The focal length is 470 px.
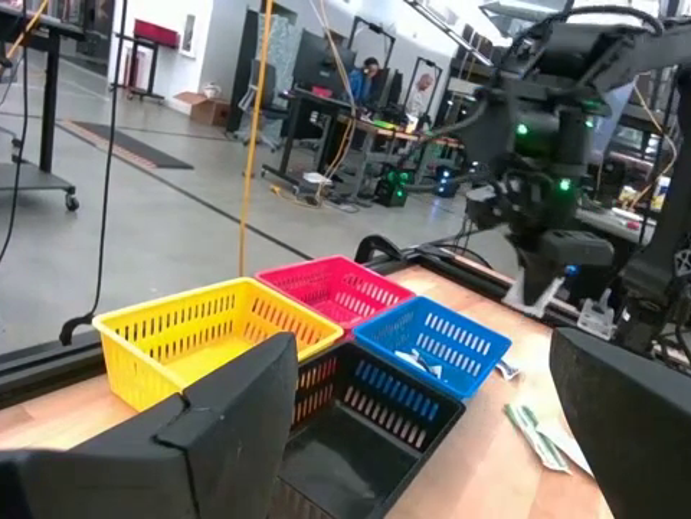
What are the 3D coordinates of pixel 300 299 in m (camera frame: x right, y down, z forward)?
(-0.048, 0.043, 0.508)

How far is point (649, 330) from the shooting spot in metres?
0.646

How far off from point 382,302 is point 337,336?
165 mm

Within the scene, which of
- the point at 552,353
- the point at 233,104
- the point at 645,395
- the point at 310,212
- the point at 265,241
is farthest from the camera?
the point at 233,104

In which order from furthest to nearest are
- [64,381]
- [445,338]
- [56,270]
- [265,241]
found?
[265,241], [56,270], [445,338], [64,381]

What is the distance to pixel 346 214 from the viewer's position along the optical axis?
3878 mm

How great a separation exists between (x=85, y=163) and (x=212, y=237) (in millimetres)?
1303

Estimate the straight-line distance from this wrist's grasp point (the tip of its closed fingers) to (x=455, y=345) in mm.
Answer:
402

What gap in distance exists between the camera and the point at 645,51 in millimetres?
410

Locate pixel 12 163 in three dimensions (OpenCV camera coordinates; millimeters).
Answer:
(-1770, -510, 2601)

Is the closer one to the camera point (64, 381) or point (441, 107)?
point (64, 381)

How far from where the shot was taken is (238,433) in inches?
2.94

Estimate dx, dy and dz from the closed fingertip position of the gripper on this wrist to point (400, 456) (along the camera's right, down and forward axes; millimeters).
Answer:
(25, 130, 244)

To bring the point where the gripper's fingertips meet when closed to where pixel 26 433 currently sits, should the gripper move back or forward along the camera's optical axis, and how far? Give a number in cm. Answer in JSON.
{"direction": "forward", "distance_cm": 17.5}

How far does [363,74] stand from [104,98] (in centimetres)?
276.5

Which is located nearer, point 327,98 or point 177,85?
point 327,98

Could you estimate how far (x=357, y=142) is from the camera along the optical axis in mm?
4071

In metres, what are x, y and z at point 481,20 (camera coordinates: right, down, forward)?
(1.204, -2.103, 4.041)

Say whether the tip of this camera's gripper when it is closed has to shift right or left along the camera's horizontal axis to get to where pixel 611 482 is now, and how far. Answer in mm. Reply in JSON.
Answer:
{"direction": "right", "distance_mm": 29}

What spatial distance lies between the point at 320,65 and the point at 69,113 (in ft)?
7.346

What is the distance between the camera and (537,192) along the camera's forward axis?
16.56 inches

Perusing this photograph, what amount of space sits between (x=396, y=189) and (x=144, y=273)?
2.700 metres

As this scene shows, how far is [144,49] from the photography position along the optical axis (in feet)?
15.955

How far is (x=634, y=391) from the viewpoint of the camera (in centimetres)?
7.3

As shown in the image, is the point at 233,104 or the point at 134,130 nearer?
the point at 134,130

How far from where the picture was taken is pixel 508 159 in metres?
0.408

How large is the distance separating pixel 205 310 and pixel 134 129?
14.525ft
